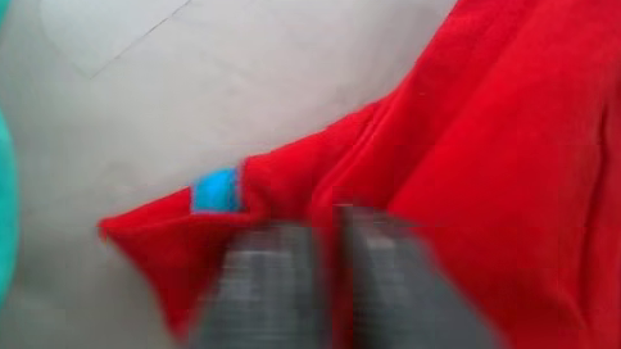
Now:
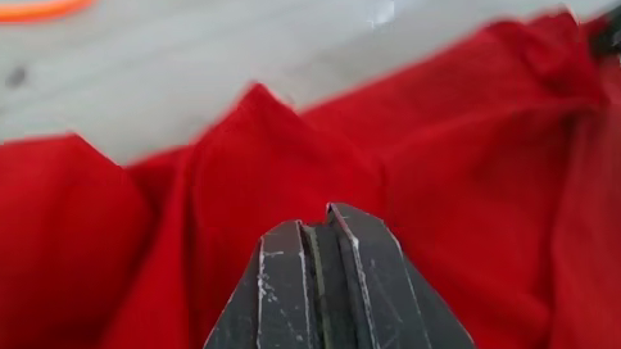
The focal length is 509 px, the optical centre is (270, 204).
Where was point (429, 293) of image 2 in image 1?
on the gripper
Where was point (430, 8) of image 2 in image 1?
out of view
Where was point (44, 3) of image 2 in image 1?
out of view
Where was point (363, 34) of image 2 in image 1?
out of view
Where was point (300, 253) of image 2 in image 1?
on the gripper
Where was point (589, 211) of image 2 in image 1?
out of view
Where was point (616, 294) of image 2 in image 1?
out of view
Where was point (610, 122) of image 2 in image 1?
out of view
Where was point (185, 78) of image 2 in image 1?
out of view
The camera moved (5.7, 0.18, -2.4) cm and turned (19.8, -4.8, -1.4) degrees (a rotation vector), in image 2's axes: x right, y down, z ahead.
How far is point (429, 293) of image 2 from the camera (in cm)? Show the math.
Match in image 1: it moves with the camera, so can't triangulate
Depth by eye ~ 6.7 cm
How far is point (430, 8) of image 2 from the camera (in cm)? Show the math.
Match in image 1: out of view, so can't triangulate
Depth by eye ~ 32.4 cm
